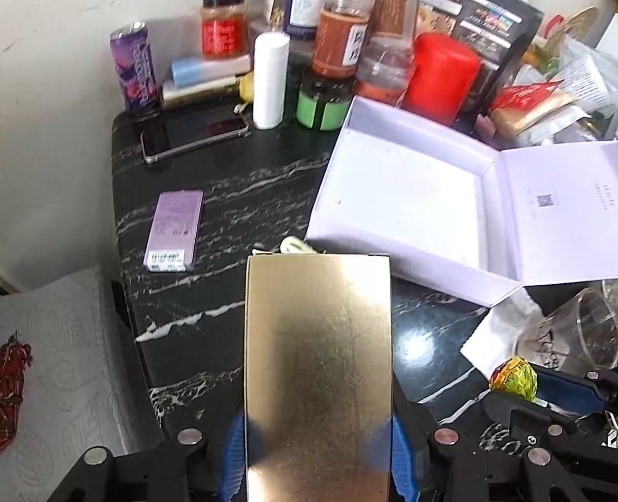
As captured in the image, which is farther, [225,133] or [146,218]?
[225,133]

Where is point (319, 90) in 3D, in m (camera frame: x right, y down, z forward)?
(0.013, -0.207, 0.380)

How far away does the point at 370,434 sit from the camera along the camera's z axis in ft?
0.27

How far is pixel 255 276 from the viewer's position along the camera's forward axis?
94mm

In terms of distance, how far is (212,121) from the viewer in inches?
16.31

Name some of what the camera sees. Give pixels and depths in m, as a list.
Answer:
- lollipop (514, 379): 0.128 m
- purple carton (172, 228): 0.305 m
- white tray (399, 196): 0.379 m
- phone (193, 134): 0.399 m
- black marble table (231, 196): 0.353 m
- gold box (318, 398): 0.085 m

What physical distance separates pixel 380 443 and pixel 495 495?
0.04 metres

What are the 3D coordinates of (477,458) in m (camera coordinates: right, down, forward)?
(0.041, 0.049, 0.058)

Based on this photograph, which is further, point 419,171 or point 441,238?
point 419,171

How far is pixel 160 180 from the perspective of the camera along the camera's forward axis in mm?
357

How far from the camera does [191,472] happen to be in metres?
0.06

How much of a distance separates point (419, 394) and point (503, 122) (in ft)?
1.51

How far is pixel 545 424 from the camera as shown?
96mm

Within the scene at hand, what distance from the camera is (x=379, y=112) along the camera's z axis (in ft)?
1.32

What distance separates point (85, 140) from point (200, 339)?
17.31 inches

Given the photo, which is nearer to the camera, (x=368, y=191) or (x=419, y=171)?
(x=368, y=191)

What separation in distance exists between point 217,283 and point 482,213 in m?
0.34

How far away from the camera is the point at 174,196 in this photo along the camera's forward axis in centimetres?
32.6
